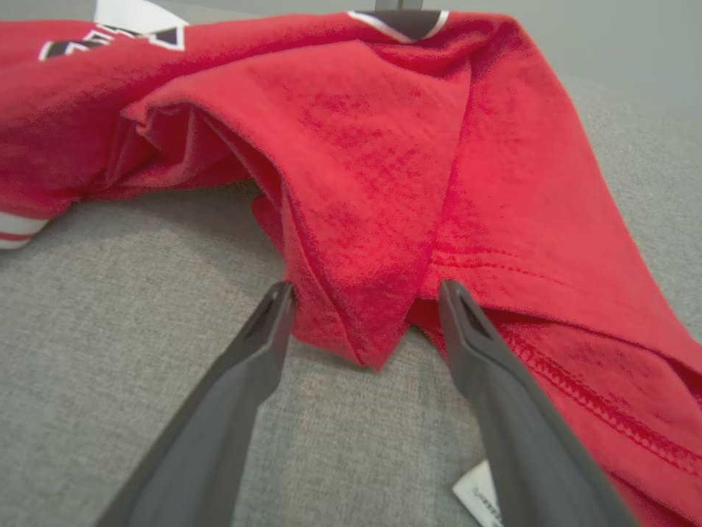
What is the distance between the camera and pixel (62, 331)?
5.1 inches.
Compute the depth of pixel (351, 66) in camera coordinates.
4.4 inches.
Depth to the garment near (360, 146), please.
4.3 inches.
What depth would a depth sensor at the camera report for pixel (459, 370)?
3.4 inches.
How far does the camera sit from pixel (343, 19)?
4.8 inches.
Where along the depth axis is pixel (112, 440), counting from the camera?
4.4 inches.
